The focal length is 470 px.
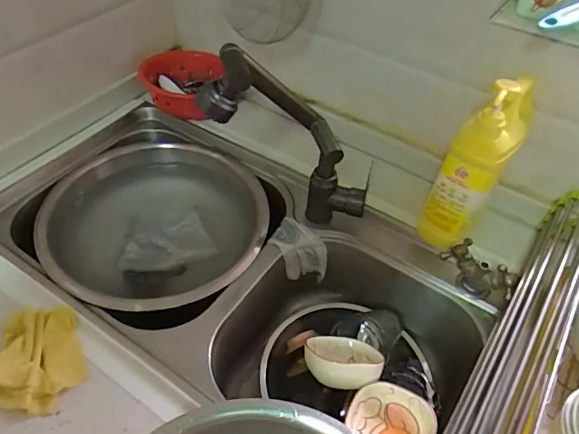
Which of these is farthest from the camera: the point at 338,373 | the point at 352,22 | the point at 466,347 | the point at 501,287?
the point at 352,22

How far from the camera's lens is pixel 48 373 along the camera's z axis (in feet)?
1.698

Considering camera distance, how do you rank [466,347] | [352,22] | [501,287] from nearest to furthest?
[501,287]
[466,347]
[352,22]

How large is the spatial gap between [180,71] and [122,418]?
64.4cm

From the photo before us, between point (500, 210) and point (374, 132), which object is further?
point (374, 132)

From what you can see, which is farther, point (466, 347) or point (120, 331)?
point (466, 347)

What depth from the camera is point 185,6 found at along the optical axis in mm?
866

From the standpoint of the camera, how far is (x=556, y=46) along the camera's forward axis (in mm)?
590

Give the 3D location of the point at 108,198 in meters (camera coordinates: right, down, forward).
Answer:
(-0.311, -0.031, 0.791)

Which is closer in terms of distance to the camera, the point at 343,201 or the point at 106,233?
the point at 343,201

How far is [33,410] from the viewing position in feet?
1.622

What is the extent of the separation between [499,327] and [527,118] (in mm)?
264

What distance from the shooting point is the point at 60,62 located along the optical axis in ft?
2.516

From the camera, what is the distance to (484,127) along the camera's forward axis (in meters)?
0.554

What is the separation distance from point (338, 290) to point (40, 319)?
437mm

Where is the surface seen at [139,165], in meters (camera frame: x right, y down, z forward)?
(-0.269, -0.092, 0.830)

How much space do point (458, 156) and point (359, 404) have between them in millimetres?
324

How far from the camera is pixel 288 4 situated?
2.276 feet

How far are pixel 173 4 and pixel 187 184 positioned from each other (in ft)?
1.145

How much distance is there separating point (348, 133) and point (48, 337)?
58.5 cm

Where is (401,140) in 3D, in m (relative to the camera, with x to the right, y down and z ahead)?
(0.198, -0.135, 0.839)

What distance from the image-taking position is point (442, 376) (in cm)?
75.1

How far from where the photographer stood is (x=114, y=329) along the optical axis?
1.899ft
